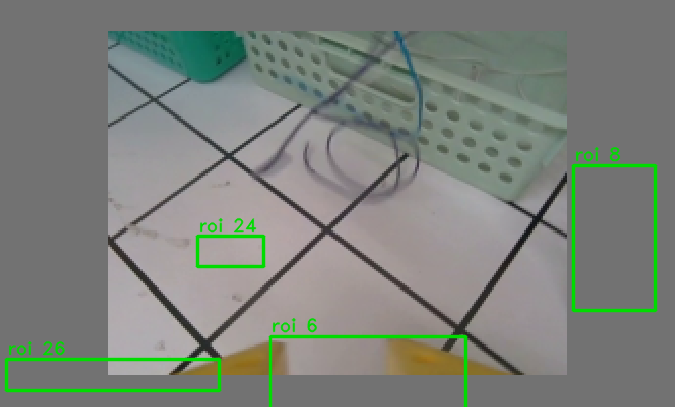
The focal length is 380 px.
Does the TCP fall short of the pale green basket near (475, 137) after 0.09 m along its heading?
yes
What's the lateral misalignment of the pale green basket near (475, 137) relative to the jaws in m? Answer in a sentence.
Relative to the jaws, the side-to-side position of the pale green basket near (475, 137) is 0.088 m right.
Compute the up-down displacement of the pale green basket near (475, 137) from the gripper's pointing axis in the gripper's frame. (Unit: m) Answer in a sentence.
The gripper's vertical error to the pale green basket near (475, 137), expressed in its own frame, is 0.013 m up.
